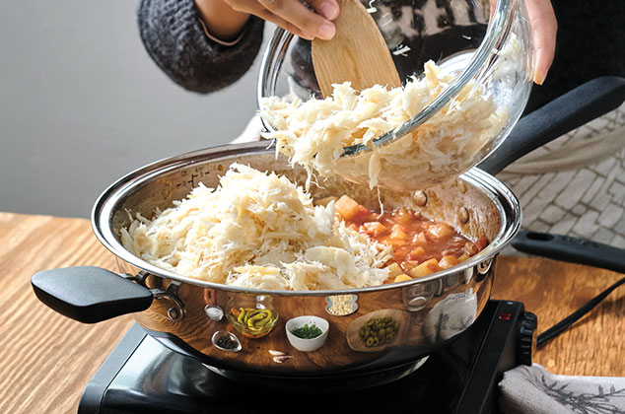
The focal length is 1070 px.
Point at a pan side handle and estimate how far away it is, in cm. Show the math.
Location: (90, 293)
Edge pixels: (32, 285), (151, 301)
Size in the image = √((151 - 32)² + (301 - 285)²) = 120 px
Real size ≈ 8.0 cm
Depth = focal length × real size / size in the image = 1070 × 8.0 / 120 = 71.3 cm
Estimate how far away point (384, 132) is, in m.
0.78
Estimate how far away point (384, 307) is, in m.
0.73
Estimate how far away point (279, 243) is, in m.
0.82
